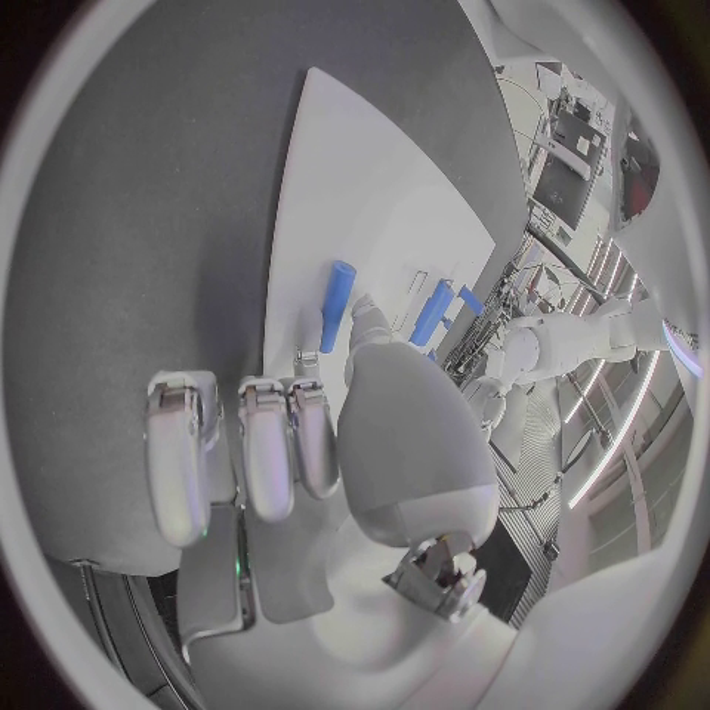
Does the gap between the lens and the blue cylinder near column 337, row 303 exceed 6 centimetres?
Yes
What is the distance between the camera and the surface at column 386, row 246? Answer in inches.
It's about 5.2 inches away.
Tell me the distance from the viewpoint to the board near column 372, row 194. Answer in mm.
I'd say 100 millimetres.
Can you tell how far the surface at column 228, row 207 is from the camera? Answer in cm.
The surface at column 228, row 207 sits about 6.6 centimetres away.
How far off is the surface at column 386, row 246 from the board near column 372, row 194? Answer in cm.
They're about 3.7 centimetres apart.
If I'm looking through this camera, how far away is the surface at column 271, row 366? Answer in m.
I'd estimate 0.132 metres.
